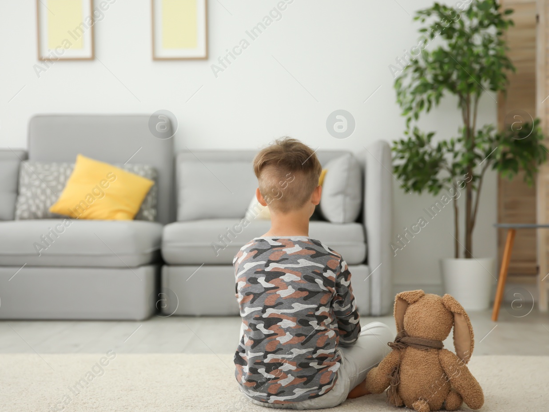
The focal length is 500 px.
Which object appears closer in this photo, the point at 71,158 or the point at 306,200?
the point at 306,200

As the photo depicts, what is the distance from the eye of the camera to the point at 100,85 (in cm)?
323

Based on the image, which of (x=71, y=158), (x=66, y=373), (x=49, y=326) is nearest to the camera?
(x=66, y=373)

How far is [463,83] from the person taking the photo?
2.70 m

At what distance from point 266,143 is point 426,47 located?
3.81ft

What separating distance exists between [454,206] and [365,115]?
80 centimetres

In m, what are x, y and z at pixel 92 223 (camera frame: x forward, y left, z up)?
(2.34, 0.87, -0.08)

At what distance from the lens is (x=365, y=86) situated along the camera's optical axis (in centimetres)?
323

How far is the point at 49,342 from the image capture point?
1.90m

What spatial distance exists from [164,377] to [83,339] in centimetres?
66

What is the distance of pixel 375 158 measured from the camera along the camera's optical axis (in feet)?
8.03

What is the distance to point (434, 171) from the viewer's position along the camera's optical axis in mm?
2853

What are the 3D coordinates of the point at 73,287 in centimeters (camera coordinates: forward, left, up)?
(228, 94, -38)

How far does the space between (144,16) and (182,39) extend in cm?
30

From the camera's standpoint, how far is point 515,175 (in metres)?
3.18

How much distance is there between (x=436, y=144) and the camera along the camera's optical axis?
10.3ft

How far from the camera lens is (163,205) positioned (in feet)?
10.1

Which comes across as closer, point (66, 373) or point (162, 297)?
point (66, 373)

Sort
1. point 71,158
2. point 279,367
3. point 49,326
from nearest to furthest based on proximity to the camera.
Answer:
point 279,367, point 49,326, point 71,158

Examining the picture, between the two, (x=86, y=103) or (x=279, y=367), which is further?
(x=86, y=103)

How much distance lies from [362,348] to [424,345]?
165 millimetres

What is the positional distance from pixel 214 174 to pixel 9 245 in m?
1.19

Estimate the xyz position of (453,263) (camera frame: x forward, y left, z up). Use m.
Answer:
(2.75, -0.98, -0.32)
